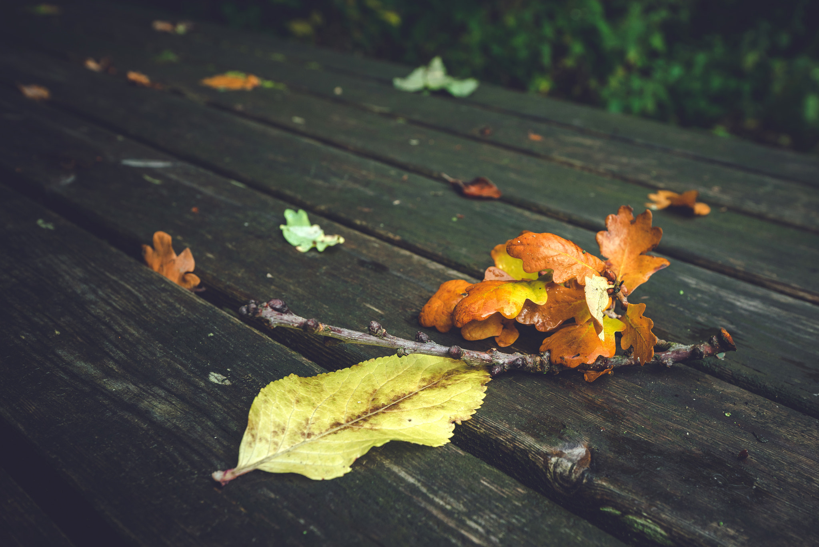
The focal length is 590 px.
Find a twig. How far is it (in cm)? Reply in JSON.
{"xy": [472, 356], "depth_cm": 21.2}
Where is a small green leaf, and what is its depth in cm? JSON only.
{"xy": [435, 80], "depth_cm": 55.4}
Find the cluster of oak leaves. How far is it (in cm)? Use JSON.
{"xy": [559, 293], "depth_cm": 22.0}
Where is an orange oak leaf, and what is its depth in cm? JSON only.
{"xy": [554, 257], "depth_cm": 21.4}
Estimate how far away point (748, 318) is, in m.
0.260
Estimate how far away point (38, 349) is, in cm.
21.2
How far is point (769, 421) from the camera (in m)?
0.206
